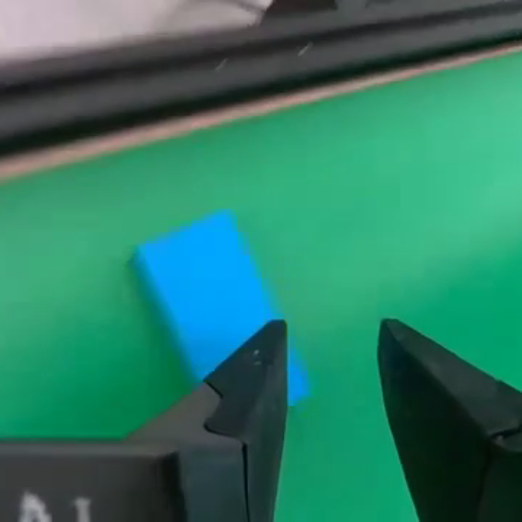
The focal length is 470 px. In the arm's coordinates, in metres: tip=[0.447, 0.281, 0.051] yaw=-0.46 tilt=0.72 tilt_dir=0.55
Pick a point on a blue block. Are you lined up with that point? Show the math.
Blue block: at (208, 295)
Going straight down, the gripper lands at: (273, 355)
Error right in the image ≈ -0.022 m
Error up in the image ≈ 0.016 m
Image right, in the arm's axes = (cos(yaw), sin(yaw)) = (cos(-0.46), sin(-0.46)) = (0.896, -0.444)
Image up, in the arm's axes = (-sin(yaw), cos(yaw)) = (0.444, 0.896)
Move = error right × image right + error up × image up = -0.022 × (0.896, -0.444) + 0.016 × (0.444, 0.896) = (-0.013, 0.024) m
New position = tip + move = (0.447, 0.281) + (-0.013, 0.024) = (0.434, 0.305) m
Distance to move = √((-0.013)² + 0.024²) = 0.027 m
Lined up (within 0.02 m)? 0.027 ≥ 0.02, so no
